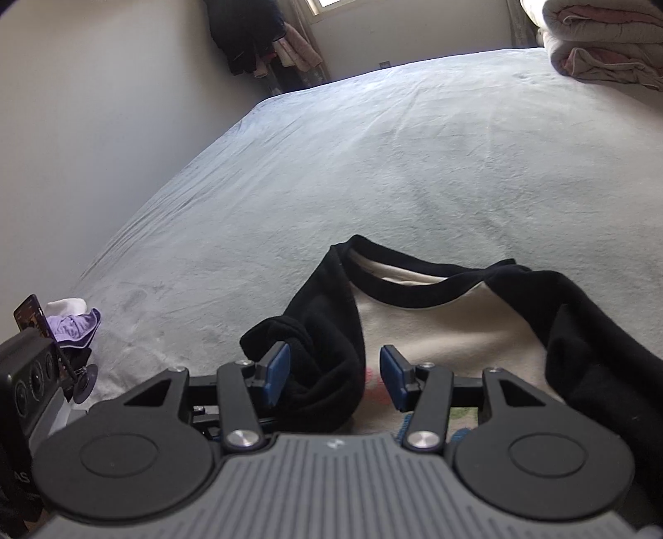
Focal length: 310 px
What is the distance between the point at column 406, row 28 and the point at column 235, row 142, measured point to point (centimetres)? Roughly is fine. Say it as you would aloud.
one hundred sixty-eight centimetres
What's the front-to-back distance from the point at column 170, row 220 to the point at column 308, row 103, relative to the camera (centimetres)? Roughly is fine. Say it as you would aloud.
thirty-six centimetres
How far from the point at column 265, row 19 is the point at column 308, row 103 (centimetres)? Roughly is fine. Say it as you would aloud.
one hundred twenty-nine centimetres
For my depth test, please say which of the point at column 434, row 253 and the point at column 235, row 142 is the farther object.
the point at column 235, row 142
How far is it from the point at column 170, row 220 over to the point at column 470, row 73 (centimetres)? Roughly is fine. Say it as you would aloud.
ninety-seven centimetres
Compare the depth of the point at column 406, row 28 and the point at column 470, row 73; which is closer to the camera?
the point at column 470, row 73
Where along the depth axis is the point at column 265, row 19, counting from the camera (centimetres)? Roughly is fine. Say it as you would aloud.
one hundred fifty-nine centimetres
